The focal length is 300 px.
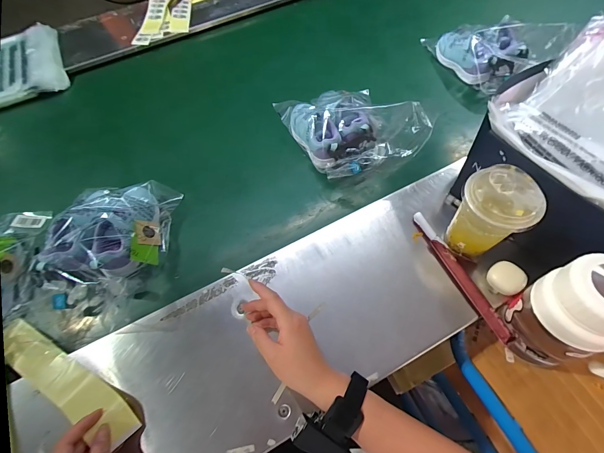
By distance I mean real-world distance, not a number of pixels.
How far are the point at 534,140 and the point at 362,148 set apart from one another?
10.55 inches

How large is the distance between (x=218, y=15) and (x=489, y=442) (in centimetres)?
121.3

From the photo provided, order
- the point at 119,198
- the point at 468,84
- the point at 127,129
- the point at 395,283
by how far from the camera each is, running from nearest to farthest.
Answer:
1. the point at 395,283
2. the point at 119,198
3. the point at 468,84
4. the point at 127,129

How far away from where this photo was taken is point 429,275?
48.1cm

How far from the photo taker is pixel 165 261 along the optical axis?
0.54 m

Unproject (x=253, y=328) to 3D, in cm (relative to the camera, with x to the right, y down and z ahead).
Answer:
(-6.4, 13.6, 39.8)

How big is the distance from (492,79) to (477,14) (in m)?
0.38

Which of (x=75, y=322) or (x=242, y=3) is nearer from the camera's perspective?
(x=75, y=322)

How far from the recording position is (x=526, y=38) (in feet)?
2.27

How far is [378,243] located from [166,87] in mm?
832

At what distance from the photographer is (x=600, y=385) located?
0.42 meters

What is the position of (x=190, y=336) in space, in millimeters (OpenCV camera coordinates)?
(-162, 161, 437)

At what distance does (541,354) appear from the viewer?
1.332ft

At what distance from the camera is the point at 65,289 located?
477mm

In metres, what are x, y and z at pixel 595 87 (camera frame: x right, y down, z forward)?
(0.456, -0.215, 0.464)

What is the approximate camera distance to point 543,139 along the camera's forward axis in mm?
453

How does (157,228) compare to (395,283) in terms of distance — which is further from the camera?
(157,228)

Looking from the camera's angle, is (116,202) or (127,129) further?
(127,129)

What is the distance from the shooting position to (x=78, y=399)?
1.270 ft

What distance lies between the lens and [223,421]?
38.5cm

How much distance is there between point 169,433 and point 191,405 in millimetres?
39

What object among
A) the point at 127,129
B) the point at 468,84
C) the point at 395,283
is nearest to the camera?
the point at 395,283

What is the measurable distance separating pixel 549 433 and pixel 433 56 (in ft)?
2.60
